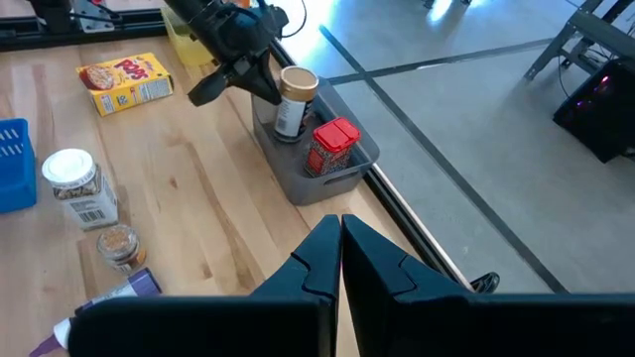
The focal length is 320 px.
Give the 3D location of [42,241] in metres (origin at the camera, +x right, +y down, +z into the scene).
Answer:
(-0.328, 0.076, 0.384)

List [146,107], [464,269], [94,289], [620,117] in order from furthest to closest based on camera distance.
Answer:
[620,117] > [464,269] > [146,107] > [94,289]

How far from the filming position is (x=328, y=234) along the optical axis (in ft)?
0.286

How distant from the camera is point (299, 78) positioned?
48.0 cm

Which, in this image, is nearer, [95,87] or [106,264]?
[106,264]

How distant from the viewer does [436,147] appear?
194.1 centimetres

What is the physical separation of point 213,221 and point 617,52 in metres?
2.734

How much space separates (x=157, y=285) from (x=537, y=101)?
2.937 metres

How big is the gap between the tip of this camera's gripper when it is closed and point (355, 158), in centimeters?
39.0

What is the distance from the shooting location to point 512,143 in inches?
83.21

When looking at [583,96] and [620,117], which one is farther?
[583,96]

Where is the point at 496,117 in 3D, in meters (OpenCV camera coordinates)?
(1.273, -0.425, 2.254)

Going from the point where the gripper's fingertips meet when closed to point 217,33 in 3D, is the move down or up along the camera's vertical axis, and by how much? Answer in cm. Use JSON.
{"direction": "up", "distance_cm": 19.9}

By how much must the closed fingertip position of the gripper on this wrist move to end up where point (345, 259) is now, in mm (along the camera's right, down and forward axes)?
(-2, 5, -17)

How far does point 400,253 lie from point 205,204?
1.372 feet

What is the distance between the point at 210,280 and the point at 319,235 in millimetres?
353

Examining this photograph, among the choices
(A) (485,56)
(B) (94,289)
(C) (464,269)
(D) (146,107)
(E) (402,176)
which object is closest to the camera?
(B) (94,289)

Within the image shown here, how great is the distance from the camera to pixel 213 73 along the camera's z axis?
40.0 cm

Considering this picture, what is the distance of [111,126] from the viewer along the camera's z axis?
503 millimetres

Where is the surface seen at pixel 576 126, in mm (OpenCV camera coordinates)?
(1836, -362, 2242)

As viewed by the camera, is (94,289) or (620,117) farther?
(620,117)

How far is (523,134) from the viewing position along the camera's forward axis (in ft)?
7.207

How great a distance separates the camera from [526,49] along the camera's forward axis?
299.1 centimetres

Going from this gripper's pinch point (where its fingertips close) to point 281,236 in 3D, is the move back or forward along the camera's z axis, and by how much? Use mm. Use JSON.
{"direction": "forward", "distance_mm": 341}

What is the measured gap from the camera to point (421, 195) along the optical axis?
5.547 ft

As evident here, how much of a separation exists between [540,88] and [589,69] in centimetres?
32.0

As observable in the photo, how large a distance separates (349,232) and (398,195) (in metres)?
0.445
